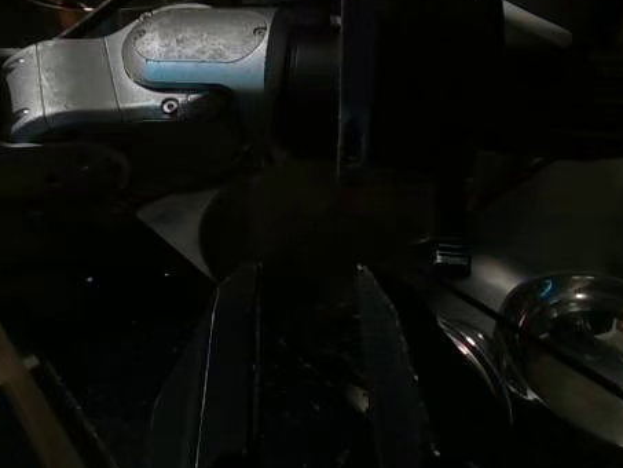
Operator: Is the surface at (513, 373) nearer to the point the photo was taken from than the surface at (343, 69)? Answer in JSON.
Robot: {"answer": false}
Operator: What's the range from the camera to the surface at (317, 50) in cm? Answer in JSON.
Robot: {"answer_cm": 16.8}
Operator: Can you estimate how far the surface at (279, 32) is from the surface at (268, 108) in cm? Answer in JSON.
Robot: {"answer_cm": 2.4}
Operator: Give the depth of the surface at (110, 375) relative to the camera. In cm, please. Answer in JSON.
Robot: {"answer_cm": 19.0}
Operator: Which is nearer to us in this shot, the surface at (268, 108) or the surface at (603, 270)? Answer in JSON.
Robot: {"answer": "surface at (268, 108)"}
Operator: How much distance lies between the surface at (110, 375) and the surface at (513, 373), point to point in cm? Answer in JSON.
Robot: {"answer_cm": 34.0}
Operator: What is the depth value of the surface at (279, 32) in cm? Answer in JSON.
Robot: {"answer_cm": 16.9}
